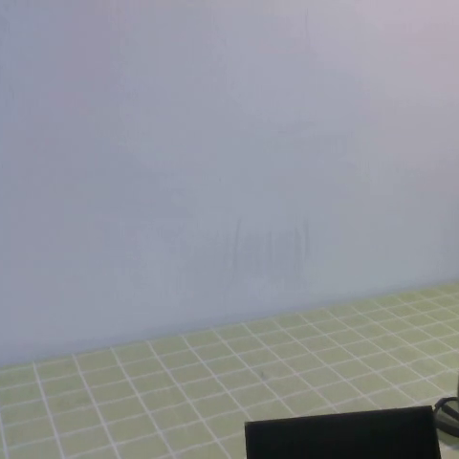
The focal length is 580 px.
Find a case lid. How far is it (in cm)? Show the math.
Pixel: (341, 435)
Opposite edges: (245, 432), (436, 432)
Size in pixels = 436 - 245 = 191 px
Actual size ≈ 16.3 cm
Distance = focal length * actual size / size in pixels = 580 * 16.3 / 191 = 49.5 cm
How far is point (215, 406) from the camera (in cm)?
63.4
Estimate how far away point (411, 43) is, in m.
0.867
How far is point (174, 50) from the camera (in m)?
0.712
